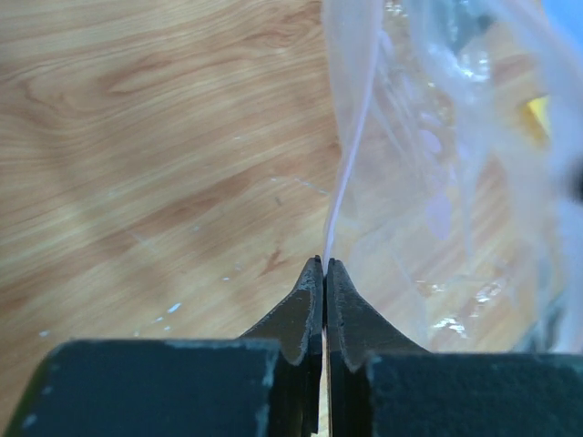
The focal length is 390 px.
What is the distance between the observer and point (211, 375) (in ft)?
0.11

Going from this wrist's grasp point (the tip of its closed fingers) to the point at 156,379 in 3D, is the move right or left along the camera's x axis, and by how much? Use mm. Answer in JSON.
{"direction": "left", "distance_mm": 24}

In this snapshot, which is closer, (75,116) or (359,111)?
(75,116)

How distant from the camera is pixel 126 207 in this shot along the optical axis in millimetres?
263

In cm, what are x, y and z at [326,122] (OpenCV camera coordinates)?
(3.0, -8.1, 33.3)

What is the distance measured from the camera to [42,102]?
0.26 m

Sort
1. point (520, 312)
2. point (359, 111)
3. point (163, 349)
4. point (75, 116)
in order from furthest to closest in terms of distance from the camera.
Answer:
point (520, 312) → point (359, 111) → point (75, 116) → point (163, 349)

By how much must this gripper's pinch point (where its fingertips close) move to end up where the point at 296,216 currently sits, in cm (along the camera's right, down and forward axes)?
(-0.9, -2.1, 15.9)

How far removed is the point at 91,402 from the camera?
0.107ft

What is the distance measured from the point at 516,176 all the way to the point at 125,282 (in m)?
0.40

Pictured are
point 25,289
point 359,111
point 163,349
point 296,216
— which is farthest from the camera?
point 359,111

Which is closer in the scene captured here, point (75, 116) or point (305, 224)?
point (75, 116)

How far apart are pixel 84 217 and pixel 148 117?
3.06 inches

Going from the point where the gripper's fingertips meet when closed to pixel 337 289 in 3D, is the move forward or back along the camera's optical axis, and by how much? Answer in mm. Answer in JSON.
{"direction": "back", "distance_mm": 41}

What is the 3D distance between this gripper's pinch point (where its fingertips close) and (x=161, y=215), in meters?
0.16

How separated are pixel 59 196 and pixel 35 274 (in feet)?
0.16

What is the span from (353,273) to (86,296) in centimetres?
19.1

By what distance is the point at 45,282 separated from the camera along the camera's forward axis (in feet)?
0.79

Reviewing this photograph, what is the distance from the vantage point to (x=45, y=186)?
248 mm

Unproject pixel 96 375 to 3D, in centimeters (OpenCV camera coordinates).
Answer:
(-1.6, 1.3, 3.4)

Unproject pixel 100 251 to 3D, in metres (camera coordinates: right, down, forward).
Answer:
(-0.117, 0.021, 0.254)

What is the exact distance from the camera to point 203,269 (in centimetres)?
27.5

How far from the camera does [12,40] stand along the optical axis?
25.4cm

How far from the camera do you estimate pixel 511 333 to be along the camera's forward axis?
379 mm

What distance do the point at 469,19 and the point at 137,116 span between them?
0.36 metres

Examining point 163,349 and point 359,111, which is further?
point 359,111
